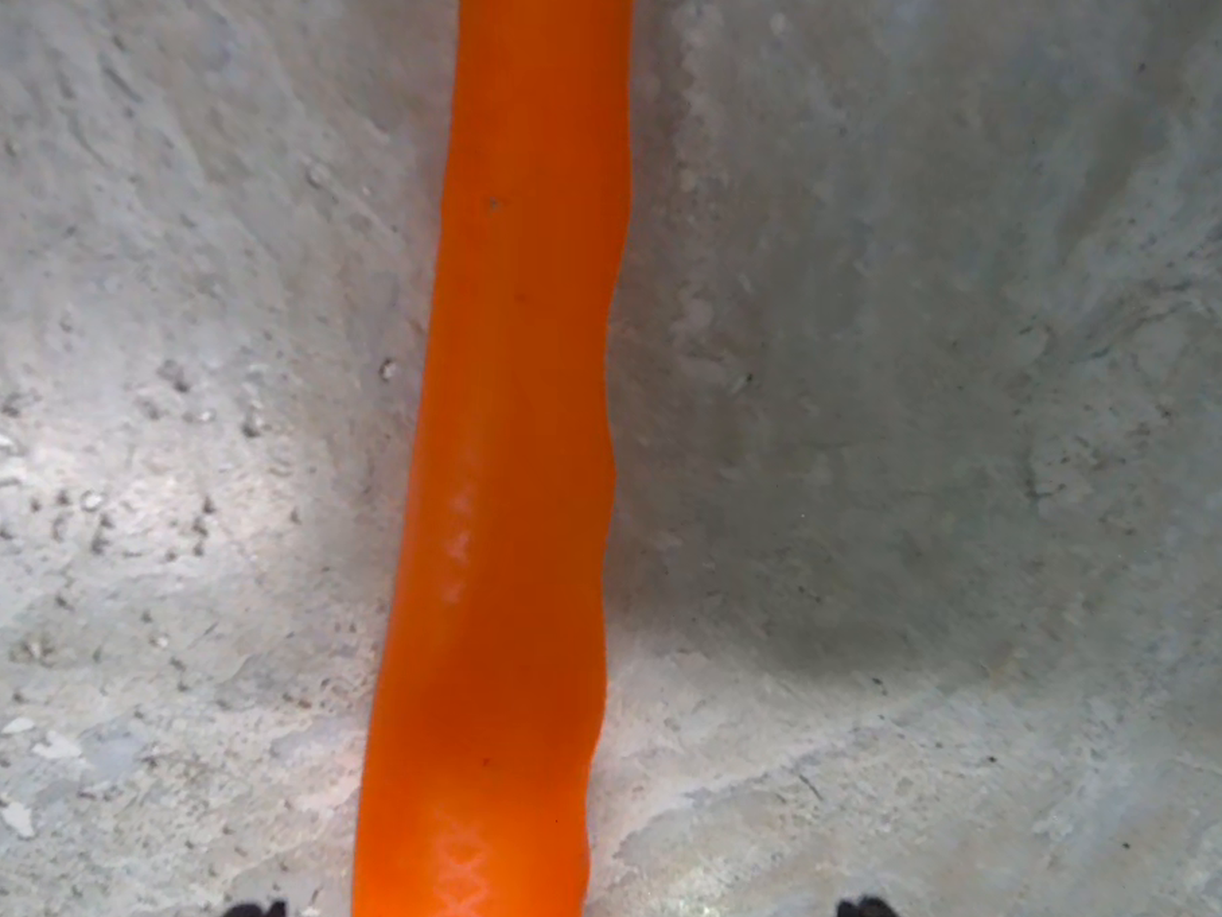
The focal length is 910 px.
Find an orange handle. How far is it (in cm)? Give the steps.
Pixel: (491, 671)
Edge pixels: (412, 465), (613, 477)
Size in pixels = sqrt((613 - 412)^2 + (477 - 465)^2) = 201 px
Actual size ≈ 2.0 cm
Distance = focal length * actual size / size in pixels = 910 * 2.0 / 201 = 9.1 cm
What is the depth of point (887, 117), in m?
0.10
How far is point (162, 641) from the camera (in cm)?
11.2
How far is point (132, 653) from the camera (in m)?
0.11
